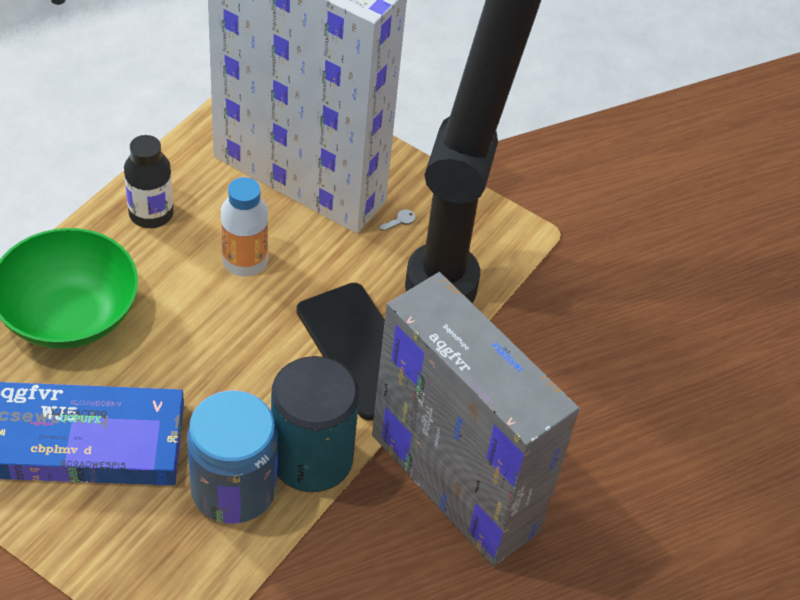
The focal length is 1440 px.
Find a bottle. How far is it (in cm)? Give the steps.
Location: (148, 183)
Edge pixels: (125, 183), (171, 179)
Span in the image = √((171 - 125)² + (183 - 179)²) = 46 px
Actual span ≈ 4.5 cm
Depth = focal length · actual span / span in the image = 1440 · 4.5 / 46 = 140.9 cm
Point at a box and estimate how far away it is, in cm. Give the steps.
Location: (470, 417)
Edge pixels: (384, 323), (549, 502)
Span in the image = √((549 - 384)² + (502 - 323)²) = 243 px
Actual span ≈ 20.6 cm
Depth = focal length · actual span / span in the image = 1440 · 20.6 / 243 = 122.1 cm
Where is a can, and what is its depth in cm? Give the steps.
Location: (315, 422)
Edge pixels: (275, 424), (356, 424)
Span in the image = 356 - 275 = 81 px
Actual span ≈ 6.8 cm
Depth = focal length · actual span / span in the image = 1440 · 6.8 / 81 = 120.9 cm
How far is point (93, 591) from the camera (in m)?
1.193
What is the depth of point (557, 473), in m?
1.178
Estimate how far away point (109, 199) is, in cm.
145.8
